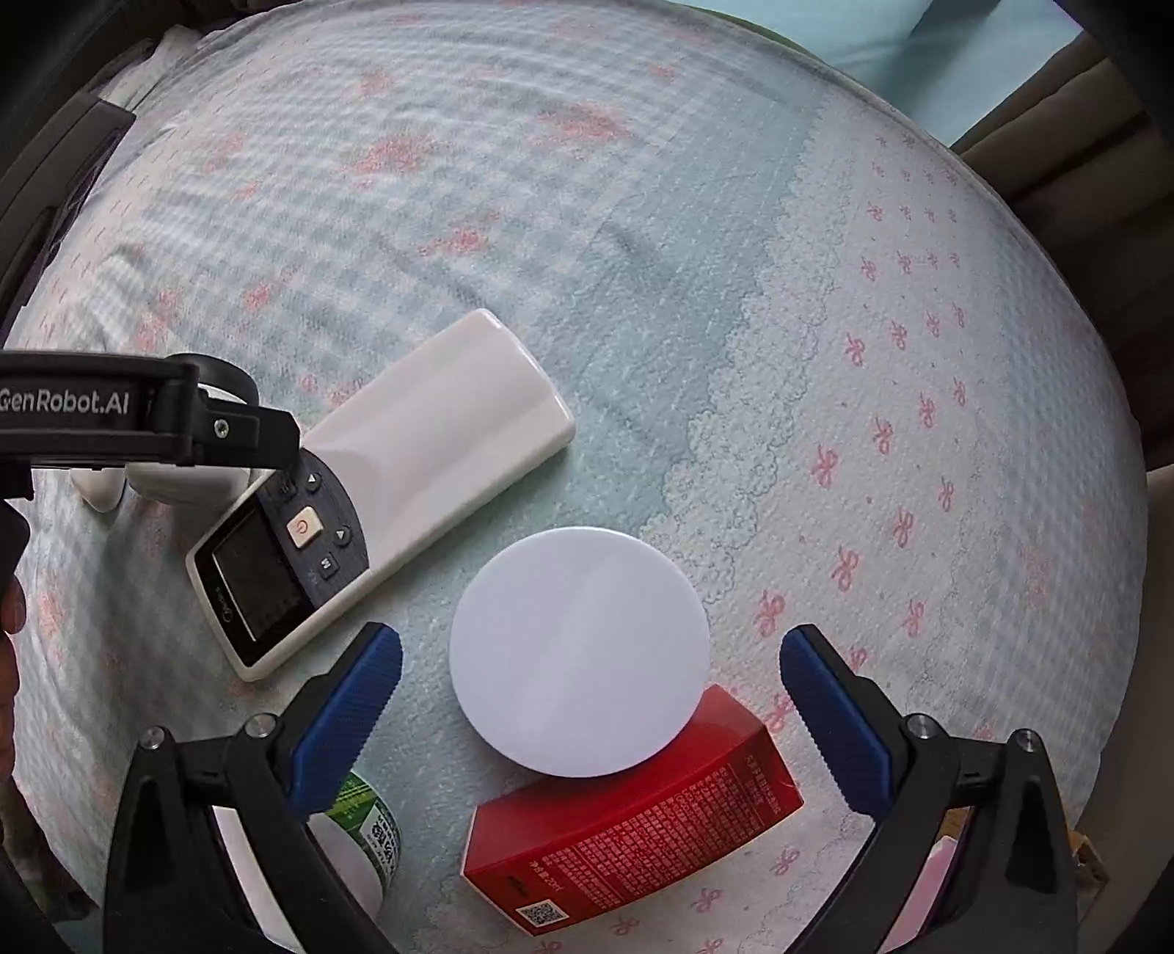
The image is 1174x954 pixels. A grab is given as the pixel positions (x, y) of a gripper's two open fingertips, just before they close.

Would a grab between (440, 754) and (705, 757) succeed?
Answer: No

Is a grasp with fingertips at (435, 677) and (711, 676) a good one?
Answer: Yes

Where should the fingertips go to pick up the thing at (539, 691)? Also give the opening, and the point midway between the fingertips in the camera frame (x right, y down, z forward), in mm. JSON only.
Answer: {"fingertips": [[440, 679], [709, 599]], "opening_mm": 90, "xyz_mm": [-3, 43, 135]}

